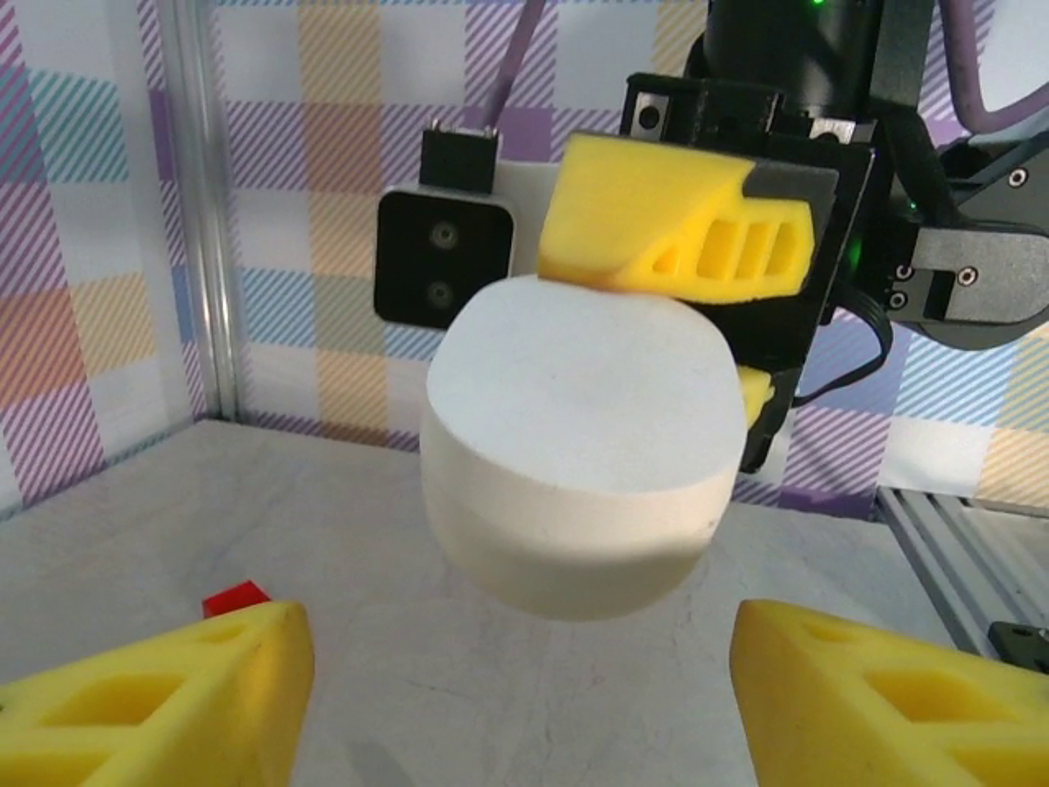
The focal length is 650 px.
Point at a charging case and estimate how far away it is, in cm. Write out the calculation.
Position in the image: (584, 435)
Edge pixels: (421, 429), (733, 477)
Apparent size = √((733 - 421)² + (477 - 429)²) = 316 px
True size ≈ 3.7 cm
Depth = focal length × true size / apparent size = 650 × 3.7 / 316 = 7.6 cm
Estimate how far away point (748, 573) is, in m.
0.49
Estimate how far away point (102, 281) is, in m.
0.61
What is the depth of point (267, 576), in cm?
45.7
